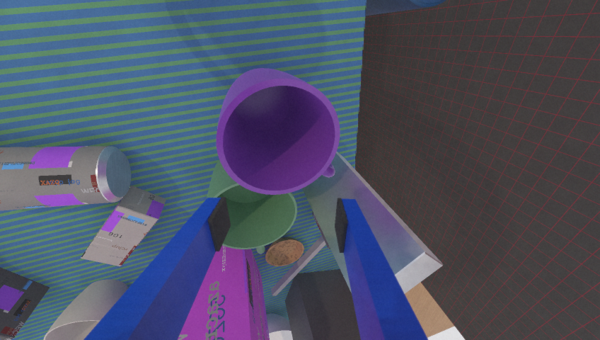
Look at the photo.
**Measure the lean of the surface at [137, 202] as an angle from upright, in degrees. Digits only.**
0

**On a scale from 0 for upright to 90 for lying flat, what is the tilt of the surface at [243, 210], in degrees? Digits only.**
4

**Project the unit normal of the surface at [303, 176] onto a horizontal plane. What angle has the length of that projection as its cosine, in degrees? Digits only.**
0

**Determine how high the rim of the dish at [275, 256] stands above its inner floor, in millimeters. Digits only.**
12

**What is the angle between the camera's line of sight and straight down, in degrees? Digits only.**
36

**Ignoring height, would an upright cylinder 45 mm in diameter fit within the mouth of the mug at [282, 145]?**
Yes

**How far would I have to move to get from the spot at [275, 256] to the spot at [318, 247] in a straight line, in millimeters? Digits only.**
76

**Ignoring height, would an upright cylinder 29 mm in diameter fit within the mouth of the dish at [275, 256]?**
Yes

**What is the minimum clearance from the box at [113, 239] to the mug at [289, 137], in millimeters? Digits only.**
128

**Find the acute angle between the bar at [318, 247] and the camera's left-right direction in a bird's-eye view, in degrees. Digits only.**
52

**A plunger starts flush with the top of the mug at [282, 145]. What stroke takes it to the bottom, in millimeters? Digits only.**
105

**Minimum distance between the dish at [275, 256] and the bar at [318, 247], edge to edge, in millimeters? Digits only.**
18

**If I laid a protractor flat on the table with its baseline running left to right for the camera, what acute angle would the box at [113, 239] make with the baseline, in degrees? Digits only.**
46

